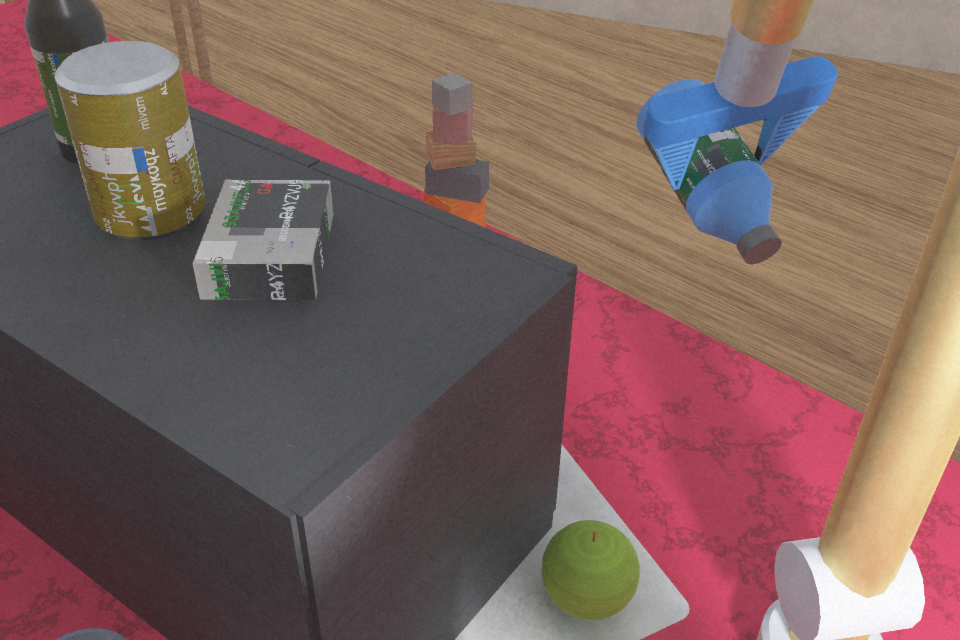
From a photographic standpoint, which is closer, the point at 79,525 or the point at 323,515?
the point at 323,515

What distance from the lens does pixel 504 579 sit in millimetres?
731

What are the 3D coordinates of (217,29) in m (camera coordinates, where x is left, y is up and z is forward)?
(0.826, 0.915, 3.096)

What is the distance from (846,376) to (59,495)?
5.002 ft

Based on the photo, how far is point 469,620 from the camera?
704 mm

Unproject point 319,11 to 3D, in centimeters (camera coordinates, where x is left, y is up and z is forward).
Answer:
(52.6, 101.1, 322.2)

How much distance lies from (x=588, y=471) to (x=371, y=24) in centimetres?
259.2

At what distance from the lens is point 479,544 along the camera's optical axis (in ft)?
2.178

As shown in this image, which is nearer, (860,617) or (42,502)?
(860,617)

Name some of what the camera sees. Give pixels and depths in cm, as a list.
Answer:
- bottle [724, 188]: 72.5 cm
- cube [452, 127]: 101.7 cm

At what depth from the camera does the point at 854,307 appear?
79.17 inches

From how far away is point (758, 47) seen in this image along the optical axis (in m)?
0.631

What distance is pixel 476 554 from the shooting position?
0.666 m

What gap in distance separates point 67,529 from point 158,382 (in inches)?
9.05

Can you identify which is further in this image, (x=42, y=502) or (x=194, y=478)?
(x=42, y=502)

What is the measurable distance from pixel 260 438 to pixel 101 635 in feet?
0.627

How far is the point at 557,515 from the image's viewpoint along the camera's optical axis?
0.783 meters

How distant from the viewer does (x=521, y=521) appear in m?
0.713
